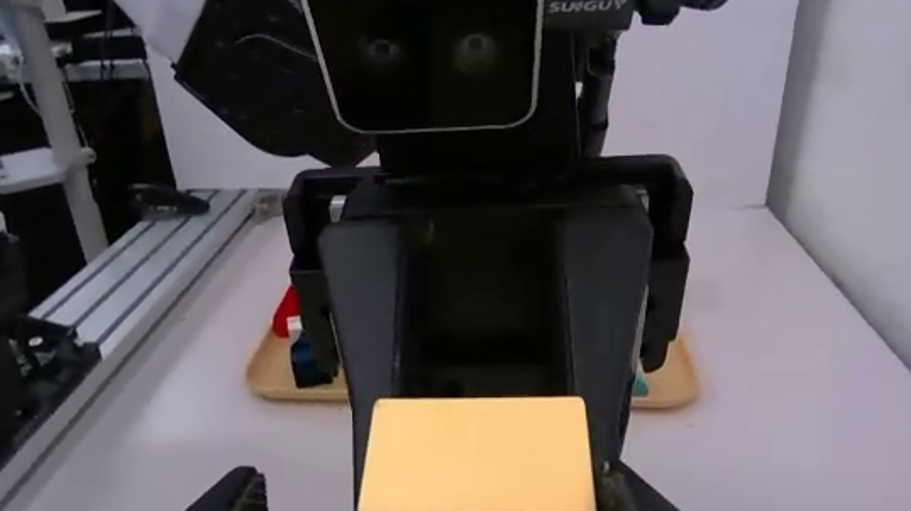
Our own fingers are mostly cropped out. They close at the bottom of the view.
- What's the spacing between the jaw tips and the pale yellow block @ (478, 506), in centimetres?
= 1.1
